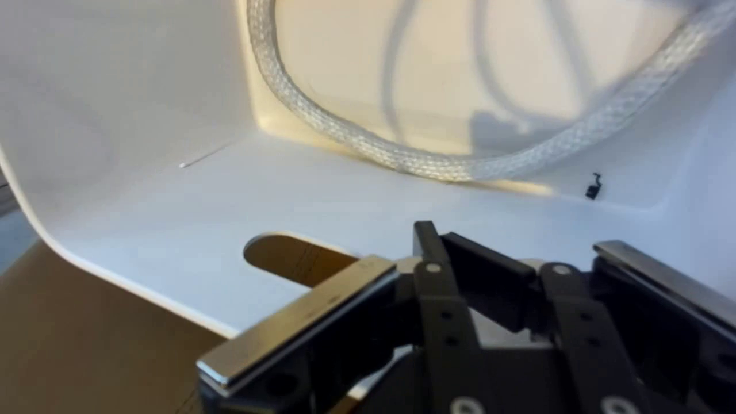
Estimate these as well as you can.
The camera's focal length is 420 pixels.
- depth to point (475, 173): 24.3 centimetres
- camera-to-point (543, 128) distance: 22.9 centimetres
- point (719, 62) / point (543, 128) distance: 7.6 centimetres
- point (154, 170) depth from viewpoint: 24.4 centimetres
